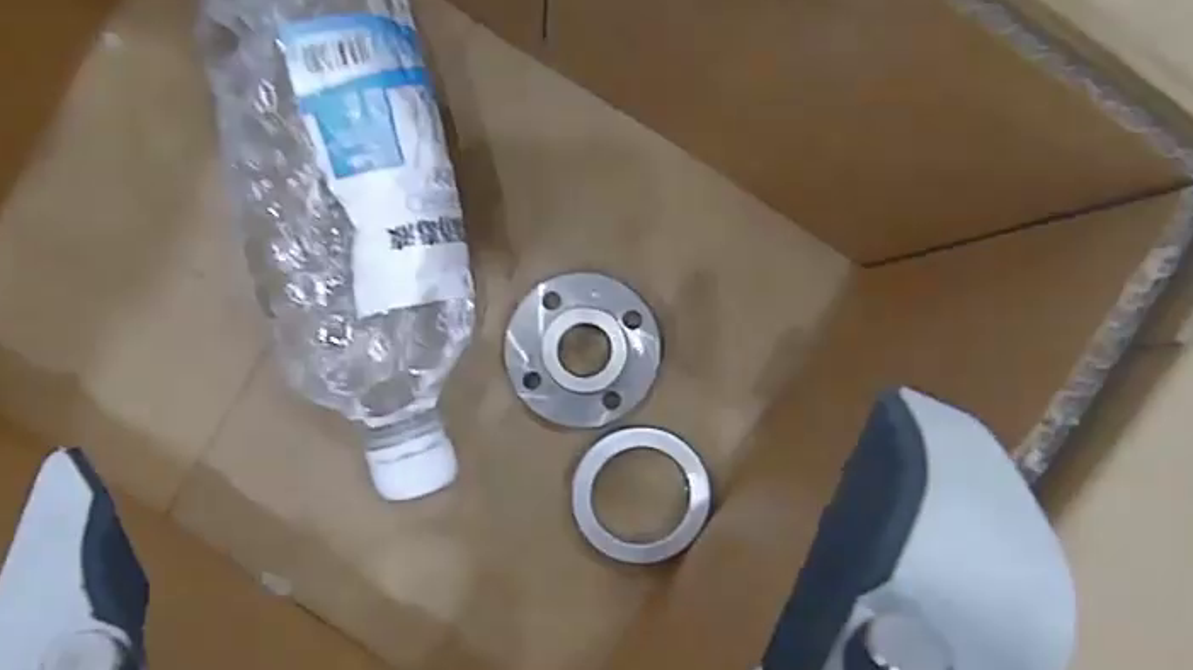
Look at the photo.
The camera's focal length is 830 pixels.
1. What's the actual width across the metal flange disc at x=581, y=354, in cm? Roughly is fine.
6
